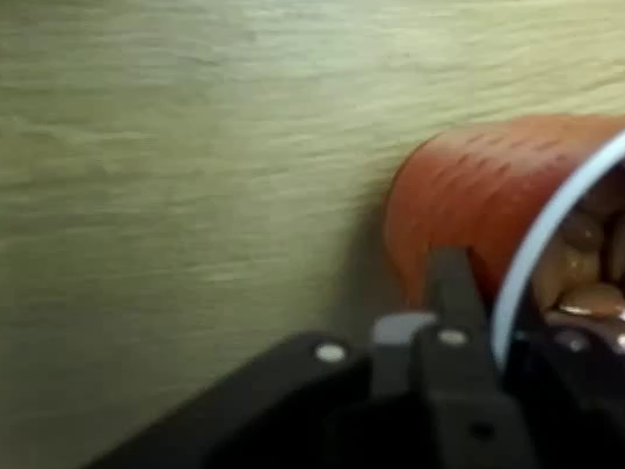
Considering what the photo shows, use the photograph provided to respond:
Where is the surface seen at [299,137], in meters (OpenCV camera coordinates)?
(-0.004, -0.033, 0.291)

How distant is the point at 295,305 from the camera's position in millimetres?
303

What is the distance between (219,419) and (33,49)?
195 mm

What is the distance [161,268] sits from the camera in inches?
11.48

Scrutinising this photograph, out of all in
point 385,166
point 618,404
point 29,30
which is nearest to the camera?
point 618,404

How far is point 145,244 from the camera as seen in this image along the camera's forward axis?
0.29 meters

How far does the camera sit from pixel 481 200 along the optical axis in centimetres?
18.2

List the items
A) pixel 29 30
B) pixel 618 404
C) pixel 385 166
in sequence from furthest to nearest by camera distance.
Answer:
pixel 385 166 > pixel 29 30 > pixel 618 404

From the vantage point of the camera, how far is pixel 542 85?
0.30 meters

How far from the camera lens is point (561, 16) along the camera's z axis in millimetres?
298

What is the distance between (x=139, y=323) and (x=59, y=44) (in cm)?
9.7

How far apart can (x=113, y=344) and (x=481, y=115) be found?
152 mm

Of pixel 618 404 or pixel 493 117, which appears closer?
pixel 618 404

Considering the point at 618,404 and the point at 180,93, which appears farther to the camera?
the point at 180,93

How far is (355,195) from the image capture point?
29.9 centimetres

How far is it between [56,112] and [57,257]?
0.05 m

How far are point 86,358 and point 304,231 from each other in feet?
0.29

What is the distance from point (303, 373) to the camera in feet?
0.39

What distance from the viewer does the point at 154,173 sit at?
0.28 m

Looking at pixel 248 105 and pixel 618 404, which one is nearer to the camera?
pixel 618 404

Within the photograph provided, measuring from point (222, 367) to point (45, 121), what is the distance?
0.10m

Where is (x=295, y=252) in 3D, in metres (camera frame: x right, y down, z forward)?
(-0.006, 0.006, 0.299)

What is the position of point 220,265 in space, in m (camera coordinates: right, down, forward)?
(-0.032, 0.011, 0.295)
